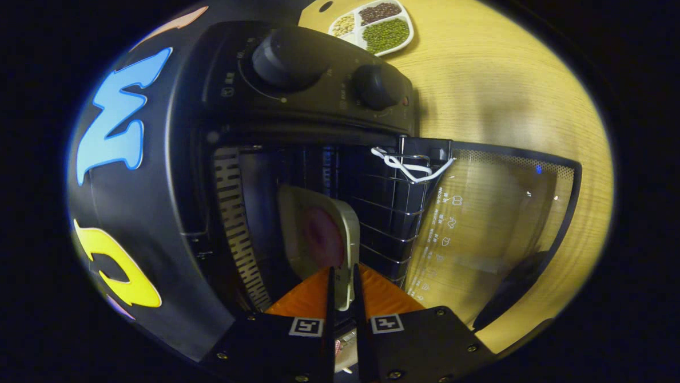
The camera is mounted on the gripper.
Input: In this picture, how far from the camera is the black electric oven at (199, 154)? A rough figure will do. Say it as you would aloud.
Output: six centimetres
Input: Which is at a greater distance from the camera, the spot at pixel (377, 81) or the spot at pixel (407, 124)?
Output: the spot at pixel (407, 124)
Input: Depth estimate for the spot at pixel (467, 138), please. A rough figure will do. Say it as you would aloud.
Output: thirteen centimetres
